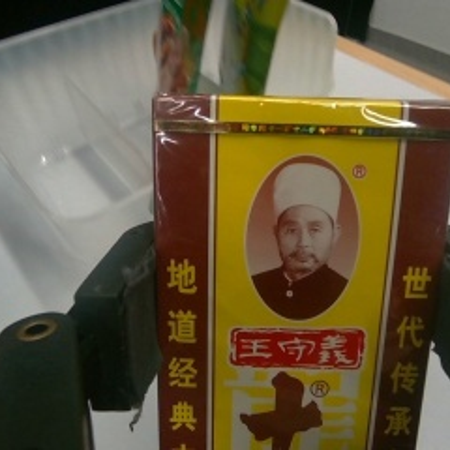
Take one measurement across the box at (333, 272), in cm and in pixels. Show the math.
Physical span ≈ 5.6 cm
Endpoints: (158, 272), (439, 272)
Apparent span = 439 − 158 = 281 px
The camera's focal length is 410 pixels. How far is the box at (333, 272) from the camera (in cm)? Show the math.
Distance from the camera = focal length × physical span / apparent span = 410 × 5.6 / 281 = 8.2 cm
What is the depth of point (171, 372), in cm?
8.5
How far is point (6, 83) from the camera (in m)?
0.282
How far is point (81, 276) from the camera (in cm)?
25.6
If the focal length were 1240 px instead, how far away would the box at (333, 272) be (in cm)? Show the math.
Distance from the camera = focal length × physical span / apparent span = 1240 × 5.6 / 281 = 24.7 cm
